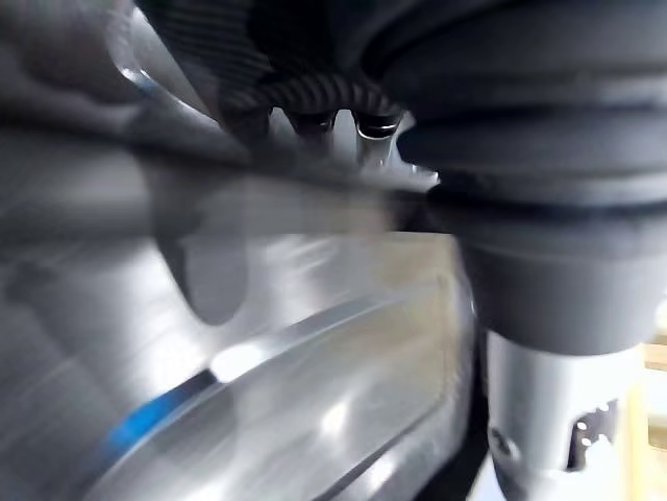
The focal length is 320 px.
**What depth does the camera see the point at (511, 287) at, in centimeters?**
6.3 centimeters.

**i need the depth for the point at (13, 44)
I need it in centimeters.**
7.9 centimeters.

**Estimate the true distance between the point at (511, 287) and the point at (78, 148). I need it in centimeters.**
12.0 centimeters.

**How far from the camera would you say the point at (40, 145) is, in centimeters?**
8.8 centimeters.

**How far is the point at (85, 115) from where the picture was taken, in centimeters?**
9.3 centimeters.

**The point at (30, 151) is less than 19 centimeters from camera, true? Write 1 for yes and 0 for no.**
1

